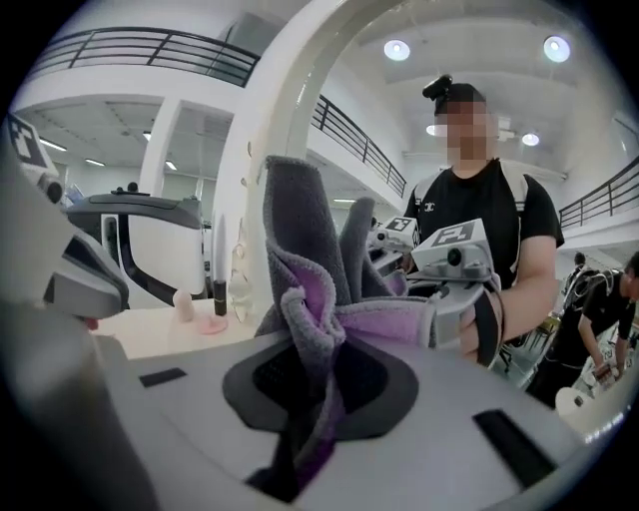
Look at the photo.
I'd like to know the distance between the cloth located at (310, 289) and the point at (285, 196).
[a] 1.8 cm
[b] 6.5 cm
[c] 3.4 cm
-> b
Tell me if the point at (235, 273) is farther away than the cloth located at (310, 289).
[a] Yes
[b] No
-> a
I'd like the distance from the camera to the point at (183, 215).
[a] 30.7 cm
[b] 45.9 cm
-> b
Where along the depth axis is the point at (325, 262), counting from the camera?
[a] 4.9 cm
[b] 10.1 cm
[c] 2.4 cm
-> b
